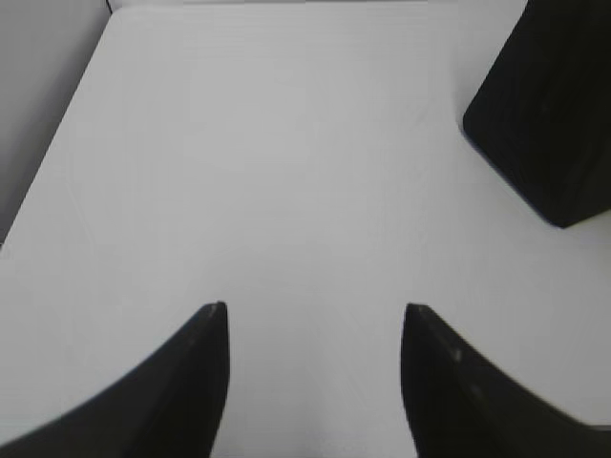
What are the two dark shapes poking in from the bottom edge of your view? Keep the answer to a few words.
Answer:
Your gripper's fingers
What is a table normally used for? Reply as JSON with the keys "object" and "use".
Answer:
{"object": "table", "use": "holding things at a convenient height"}
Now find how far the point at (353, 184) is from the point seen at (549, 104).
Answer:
18.2 centimetres
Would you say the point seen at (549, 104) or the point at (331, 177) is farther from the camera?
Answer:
the point at (331, 177)
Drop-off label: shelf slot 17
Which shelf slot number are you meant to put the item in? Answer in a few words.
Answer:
Slot 17
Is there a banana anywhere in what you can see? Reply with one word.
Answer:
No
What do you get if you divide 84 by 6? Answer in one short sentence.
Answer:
84 divided by 6 is 14.
